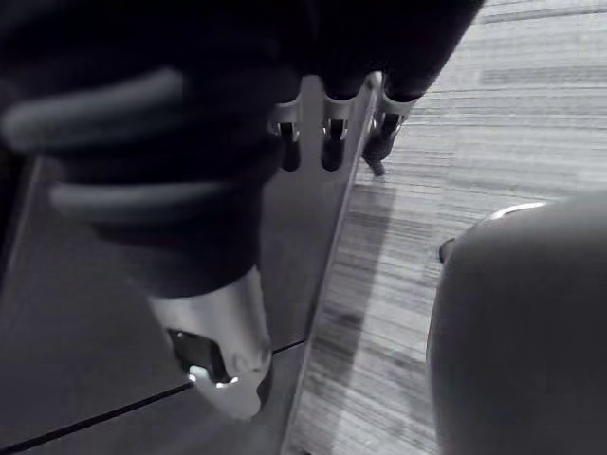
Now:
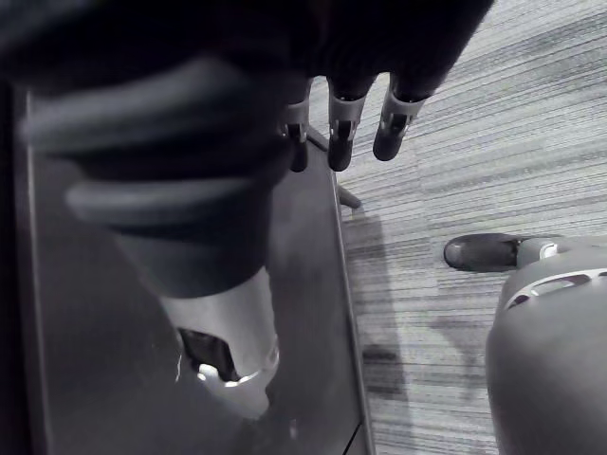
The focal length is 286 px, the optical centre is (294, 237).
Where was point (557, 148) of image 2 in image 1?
[591, 180]
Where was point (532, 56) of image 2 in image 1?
[604, 84]
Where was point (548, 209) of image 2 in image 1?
hidden
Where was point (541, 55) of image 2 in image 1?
out of view
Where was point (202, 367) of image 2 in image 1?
on the gripper
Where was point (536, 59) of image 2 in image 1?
out of view
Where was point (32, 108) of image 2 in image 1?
on the gripper
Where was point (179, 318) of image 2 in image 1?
on the gripper
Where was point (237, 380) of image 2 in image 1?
on the gripper
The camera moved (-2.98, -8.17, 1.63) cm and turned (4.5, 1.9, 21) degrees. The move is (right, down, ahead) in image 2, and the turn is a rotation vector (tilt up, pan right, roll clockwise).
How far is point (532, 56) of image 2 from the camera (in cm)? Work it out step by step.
Same point in image 1: (604, 84)
Lens distortion: too large to triangulate
Depth by eye ≈ 55.7 cm
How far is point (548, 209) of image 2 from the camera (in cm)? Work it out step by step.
Same point in image 1: hidden, so can't triangulate
Depth by eye ≈ 53.0 cm
